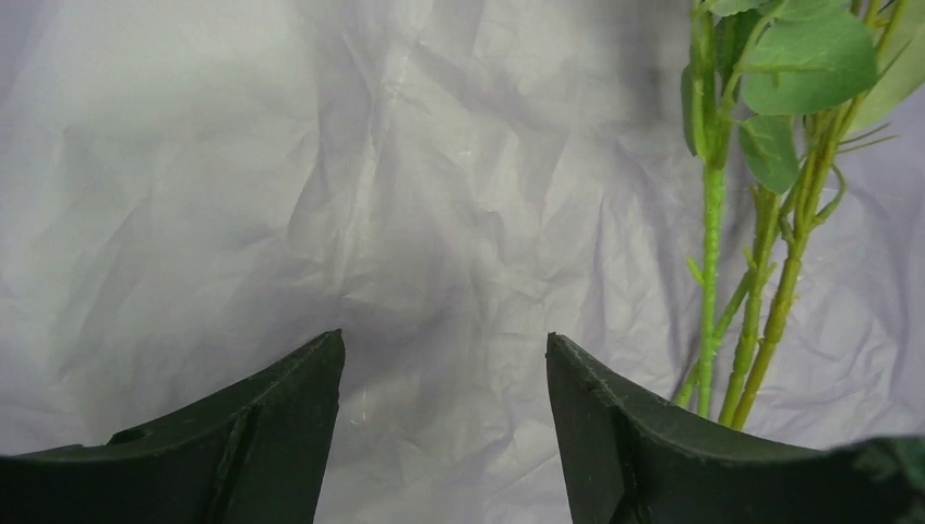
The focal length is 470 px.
Compared with the jaws, is the paper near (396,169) on the left or the right? My answer: left.
Would moving the gripper 20 millimetres in its pointing direction leave it still before the paper? yes
